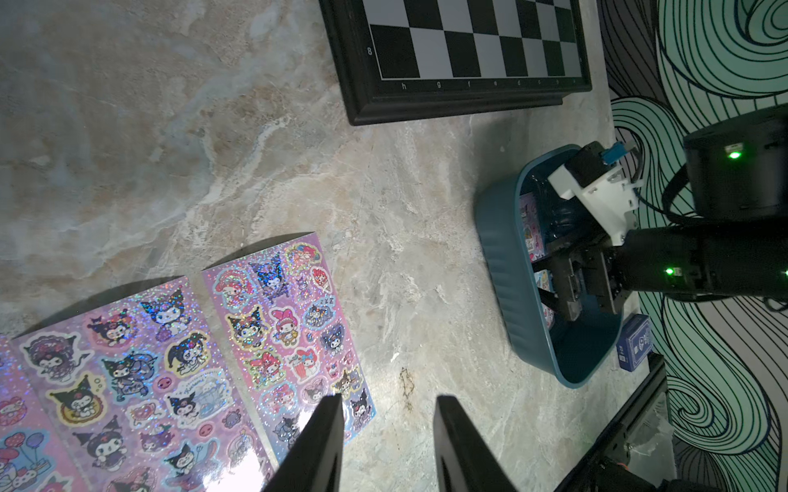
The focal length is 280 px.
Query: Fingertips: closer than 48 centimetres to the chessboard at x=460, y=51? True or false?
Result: True.
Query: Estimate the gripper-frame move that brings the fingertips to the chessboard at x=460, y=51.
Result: Right 7.0 centimetres, then up 12.9 centimetres, then forward 25.8 centimetres.
